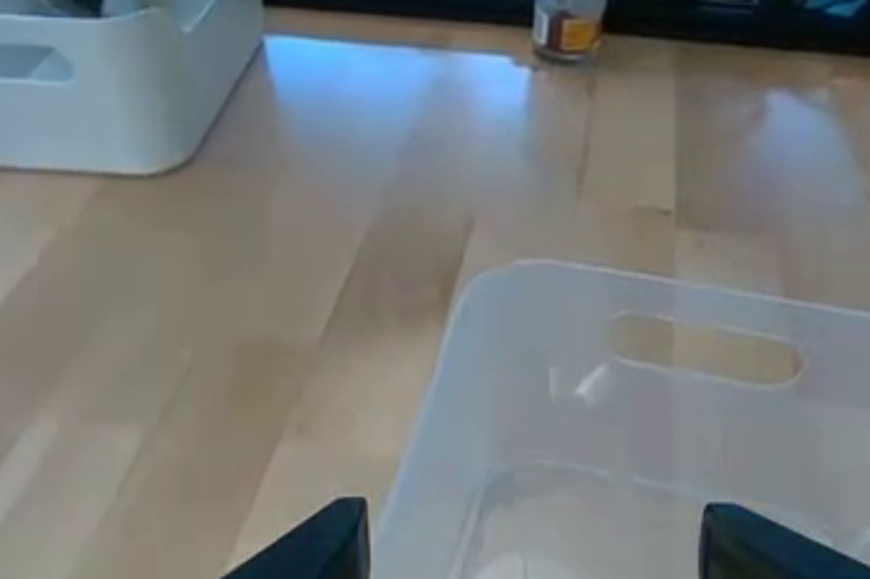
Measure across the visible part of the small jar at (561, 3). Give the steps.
Actual span ≈ 4.0 cm
Edges: (535, 3), (605, 3)
Span in the image = 605 - 535 = 70 px
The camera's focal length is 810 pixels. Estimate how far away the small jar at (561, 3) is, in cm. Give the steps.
Depth = focal length × actual span / span in the image = 810 × 4.0 / 70 = 46.3 cm
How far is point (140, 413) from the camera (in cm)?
30.1
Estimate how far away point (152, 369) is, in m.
0.317
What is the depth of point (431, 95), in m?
0.461
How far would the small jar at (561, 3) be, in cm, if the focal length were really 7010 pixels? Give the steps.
Depth = focal length × actual span / span in the image = 7010 × 4.0 / 70 = 400.6 cm
